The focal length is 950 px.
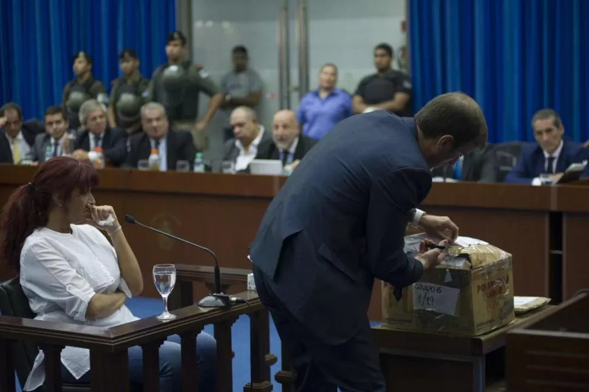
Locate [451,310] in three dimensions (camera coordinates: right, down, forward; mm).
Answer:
(394, 289, 2396)

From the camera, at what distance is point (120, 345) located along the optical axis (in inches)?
89.0

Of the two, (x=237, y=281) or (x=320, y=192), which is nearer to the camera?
(x=320, y=192)

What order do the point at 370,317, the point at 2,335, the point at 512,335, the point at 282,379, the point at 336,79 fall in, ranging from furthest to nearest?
the point at 336,79, the point at 370,317, the point at 282,379, the point at 2,335, the point at 512,335

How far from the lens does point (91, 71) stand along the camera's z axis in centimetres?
928

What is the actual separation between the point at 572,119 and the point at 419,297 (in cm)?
522

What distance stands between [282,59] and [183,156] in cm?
246

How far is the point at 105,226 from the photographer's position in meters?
2.88

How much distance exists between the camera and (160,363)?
268cm

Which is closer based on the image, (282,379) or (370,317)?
(282,379)

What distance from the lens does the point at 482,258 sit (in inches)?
95.3

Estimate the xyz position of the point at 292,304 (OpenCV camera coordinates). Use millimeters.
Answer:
(-5, 250, 2184)

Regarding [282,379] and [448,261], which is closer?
[448,261]

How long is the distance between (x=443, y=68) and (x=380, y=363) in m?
5.43

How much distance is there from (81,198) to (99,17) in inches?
273

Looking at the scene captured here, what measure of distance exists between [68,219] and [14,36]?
7511mm

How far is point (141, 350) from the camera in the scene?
258 centimetres

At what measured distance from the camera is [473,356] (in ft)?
7.79

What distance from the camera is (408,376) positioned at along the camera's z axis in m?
2.50

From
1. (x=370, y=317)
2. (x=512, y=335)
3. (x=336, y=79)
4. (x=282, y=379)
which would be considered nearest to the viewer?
(x=512, y=335)

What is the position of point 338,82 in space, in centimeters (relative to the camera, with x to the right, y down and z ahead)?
(39, -100, 838)

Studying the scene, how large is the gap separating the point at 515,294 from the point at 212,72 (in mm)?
5058

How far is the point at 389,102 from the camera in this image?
7.53 meters
